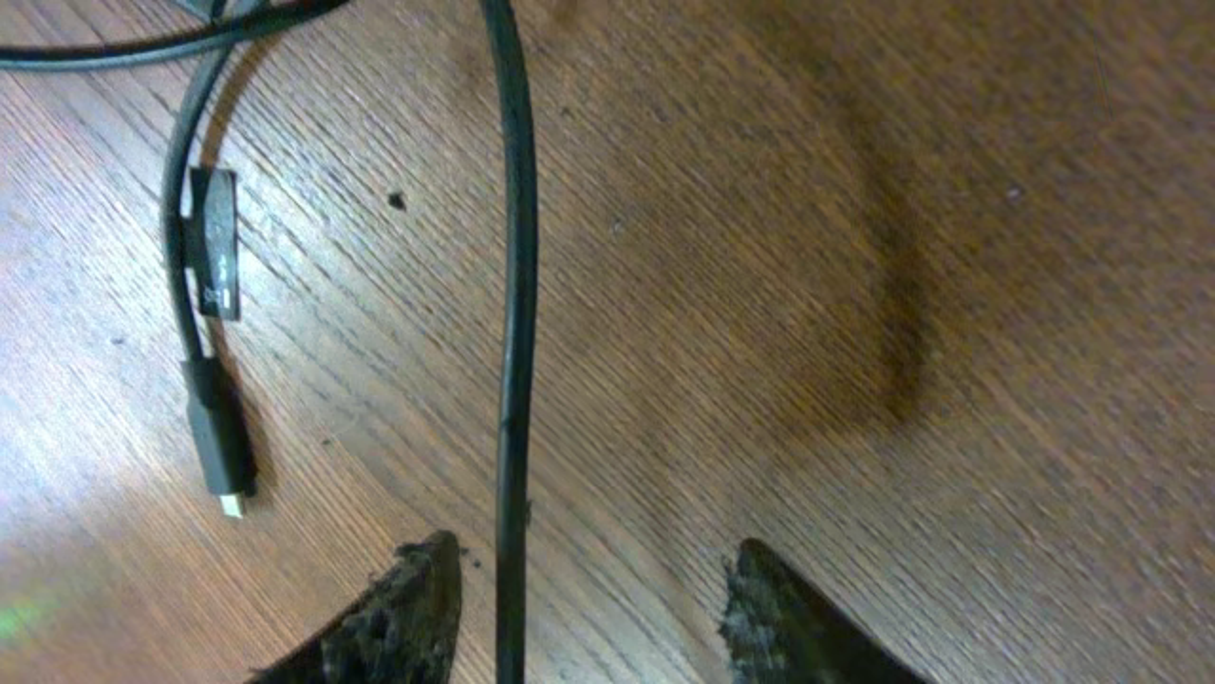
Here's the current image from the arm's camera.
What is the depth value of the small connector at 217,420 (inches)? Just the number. 6.0
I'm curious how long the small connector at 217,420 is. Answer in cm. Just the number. 4.2
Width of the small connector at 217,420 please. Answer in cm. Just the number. 1.3
